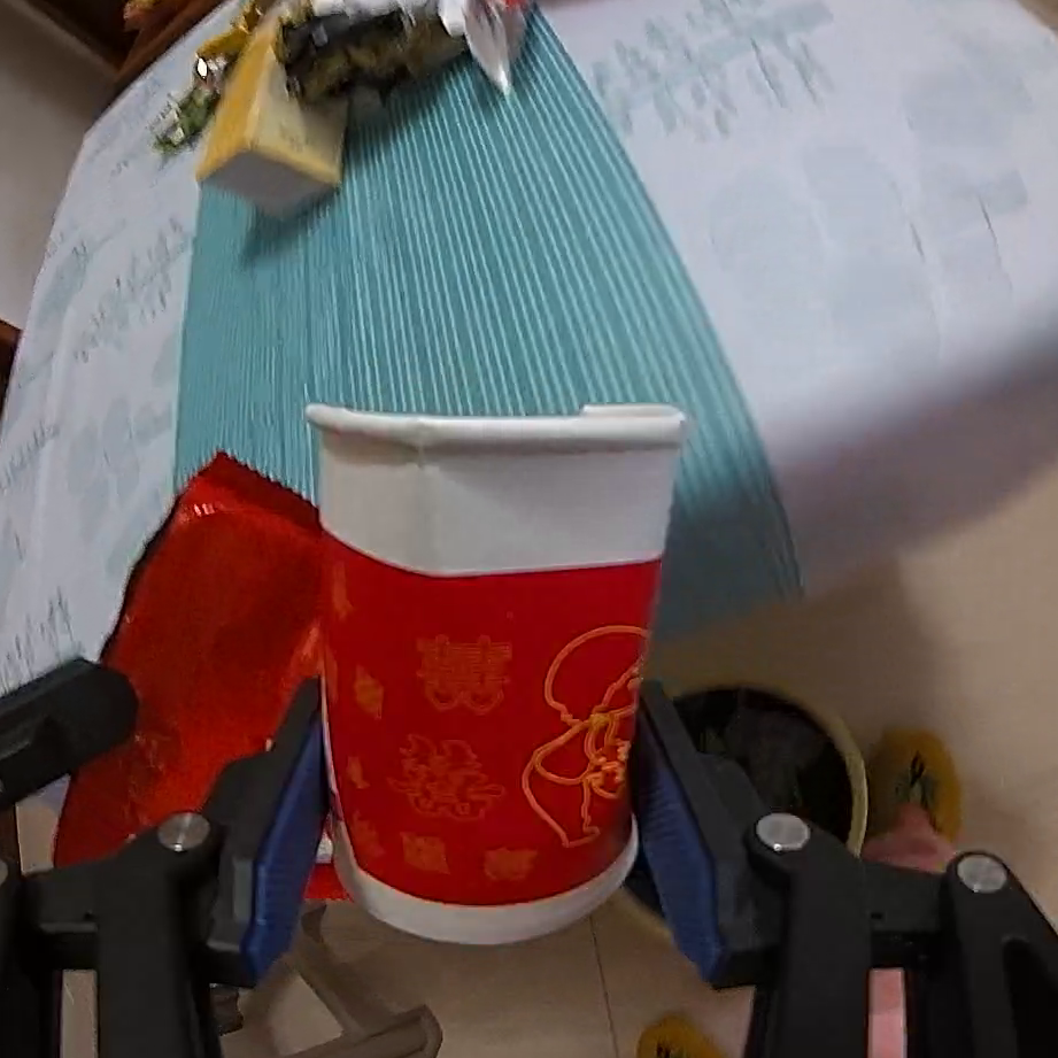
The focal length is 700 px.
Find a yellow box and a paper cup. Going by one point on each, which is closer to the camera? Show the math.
Yellow box: at (270, 149), depth ≈ 26.7 cm
Paper cup: at (493, 554), depth ≈ 8.2 cm
Depths: 8.2 < 26.7
Closer to the camera: paper cup
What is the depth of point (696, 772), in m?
0.093
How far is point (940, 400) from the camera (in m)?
0.150
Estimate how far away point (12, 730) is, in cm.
11.3
